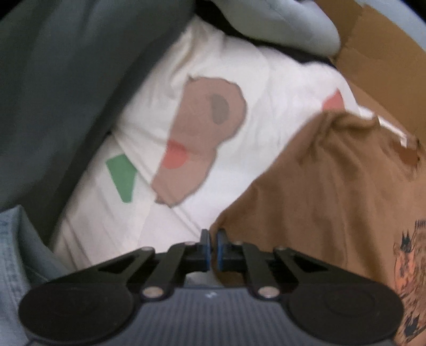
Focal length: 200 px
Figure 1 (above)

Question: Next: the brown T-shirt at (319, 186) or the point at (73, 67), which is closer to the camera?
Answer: The point at (73, 67).

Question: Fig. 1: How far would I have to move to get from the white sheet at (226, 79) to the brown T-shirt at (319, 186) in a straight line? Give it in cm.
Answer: About 15.6 cm.

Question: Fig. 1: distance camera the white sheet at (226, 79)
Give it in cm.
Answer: About 19.9 cm.

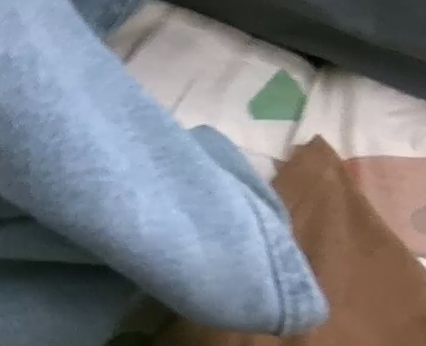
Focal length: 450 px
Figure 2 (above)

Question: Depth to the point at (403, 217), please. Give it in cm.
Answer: About 26.8 cm.

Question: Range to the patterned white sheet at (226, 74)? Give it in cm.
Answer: About 26.6 cm.

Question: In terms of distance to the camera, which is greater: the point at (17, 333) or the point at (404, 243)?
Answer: The point at (404, 243).

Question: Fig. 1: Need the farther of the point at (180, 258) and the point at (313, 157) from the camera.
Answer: The point at (313, 157).

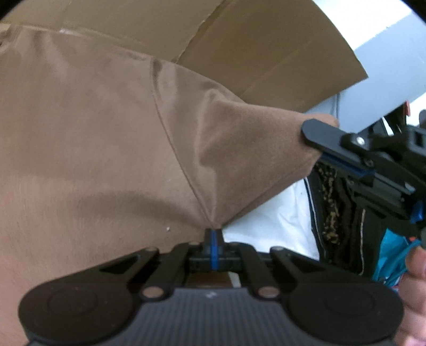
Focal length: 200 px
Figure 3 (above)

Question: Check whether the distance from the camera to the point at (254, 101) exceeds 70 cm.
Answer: No.

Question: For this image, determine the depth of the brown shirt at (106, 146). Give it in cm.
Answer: About 12.6 cm.

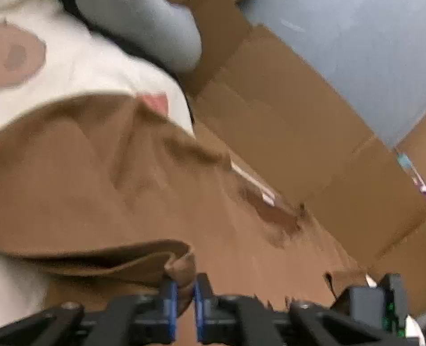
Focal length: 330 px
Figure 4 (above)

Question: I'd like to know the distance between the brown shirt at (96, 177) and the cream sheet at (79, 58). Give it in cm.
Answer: About 14.7 cm.

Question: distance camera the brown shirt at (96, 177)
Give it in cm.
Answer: About 23.7 cm.

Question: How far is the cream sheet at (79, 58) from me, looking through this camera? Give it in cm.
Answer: About 30.2 cm.

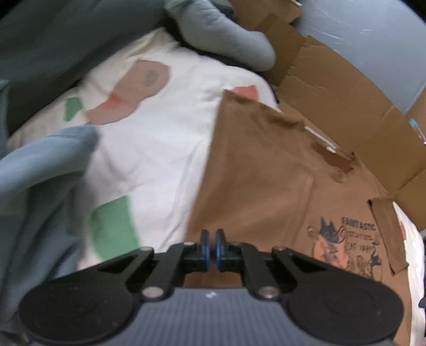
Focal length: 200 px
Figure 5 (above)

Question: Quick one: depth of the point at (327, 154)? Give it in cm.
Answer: About 35.8 cm.

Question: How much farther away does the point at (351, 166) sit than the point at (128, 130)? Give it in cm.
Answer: About 14.6 cm.

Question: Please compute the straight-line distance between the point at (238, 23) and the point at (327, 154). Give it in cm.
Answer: About 41.1 cm.

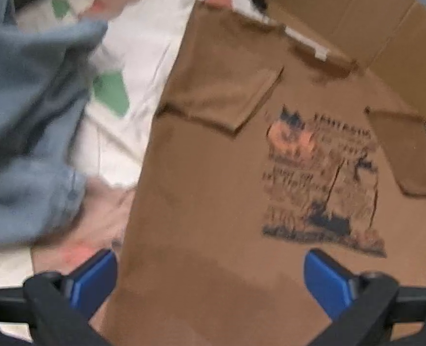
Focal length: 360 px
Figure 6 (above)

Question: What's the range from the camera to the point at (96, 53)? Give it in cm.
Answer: About 48.2 cm.

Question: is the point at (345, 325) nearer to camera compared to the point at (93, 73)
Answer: Yes.

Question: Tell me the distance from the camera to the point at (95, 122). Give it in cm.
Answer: About 42.3 cm.

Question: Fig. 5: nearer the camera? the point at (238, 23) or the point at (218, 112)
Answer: The point at (218, 112).

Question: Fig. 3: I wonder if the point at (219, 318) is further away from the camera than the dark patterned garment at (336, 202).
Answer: No.

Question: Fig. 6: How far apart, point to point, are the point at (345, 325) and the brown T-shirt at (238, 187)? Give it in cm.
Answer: About 38.2 cm.

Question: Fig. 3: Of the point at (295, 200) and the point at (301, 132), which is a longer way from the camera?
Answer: The point at (295, 200).

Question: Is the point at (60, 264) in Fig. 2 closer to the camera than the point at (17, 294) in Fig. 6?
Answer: No.

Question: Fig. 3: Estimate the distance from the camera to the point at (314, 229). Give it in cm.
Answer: About 25.7 cm.

